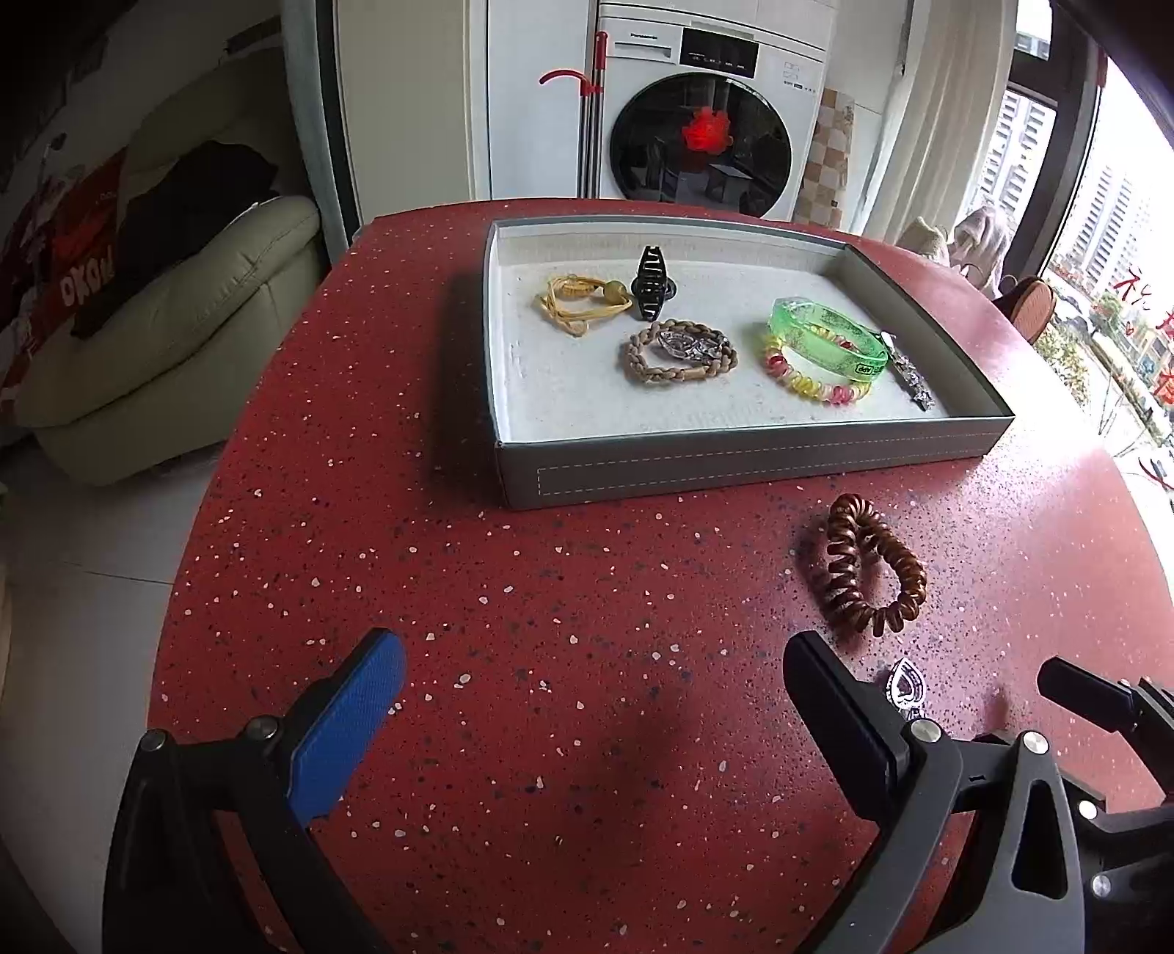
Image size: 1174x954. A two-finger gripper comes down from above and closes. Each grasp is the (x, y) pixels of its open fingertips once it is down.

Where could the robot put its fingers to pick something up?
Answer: [[770, 550], [933, 568]]

